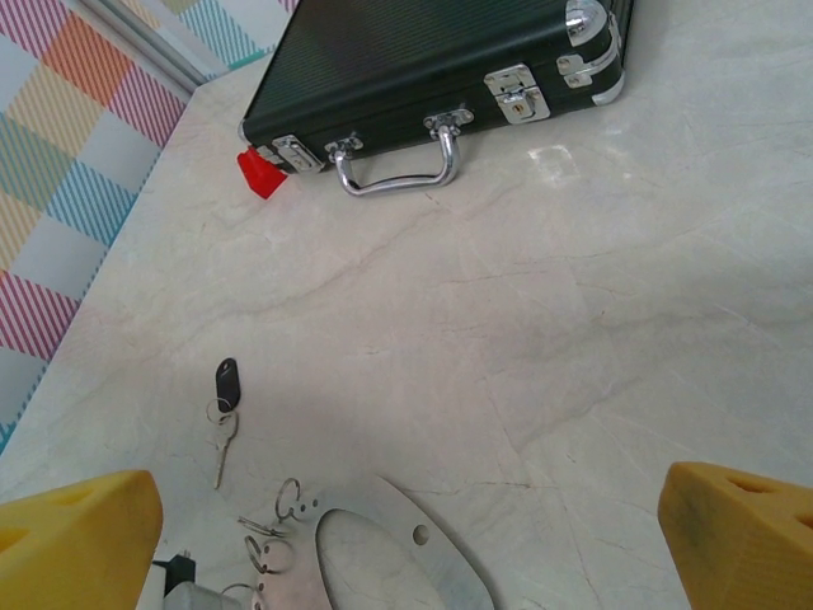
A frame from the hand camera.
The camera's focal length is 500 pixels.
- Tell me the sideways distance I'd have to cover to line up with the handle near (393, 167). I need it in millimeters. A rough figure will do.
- left: 9 mm
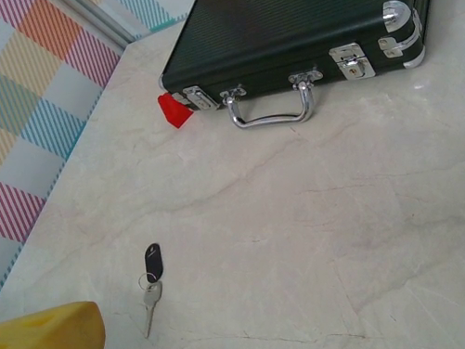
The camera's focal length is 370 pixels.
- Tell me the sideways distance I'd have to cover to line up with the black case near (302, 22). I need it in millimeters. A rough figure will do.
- right: 17 mm
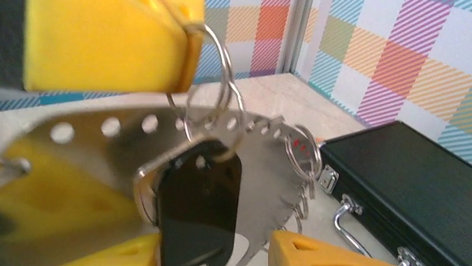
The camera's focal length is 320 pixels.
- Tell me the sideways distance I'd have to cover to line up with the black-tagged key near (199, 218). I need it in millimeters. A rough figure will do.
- left: 5 mm
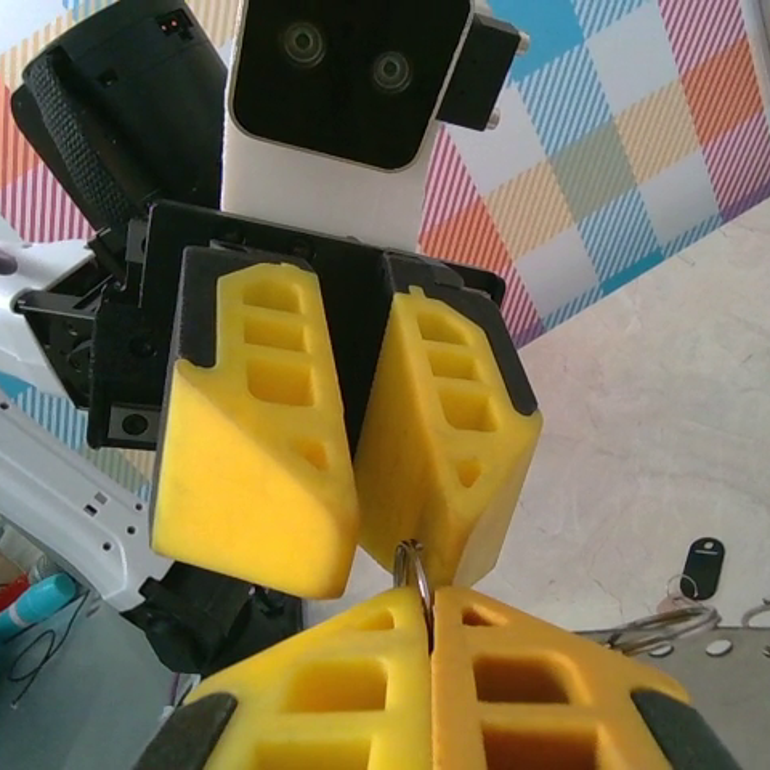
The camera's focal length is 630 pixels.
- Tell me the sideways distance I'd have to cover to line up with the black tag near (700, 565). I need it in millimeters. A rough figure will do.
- right: 179 mm
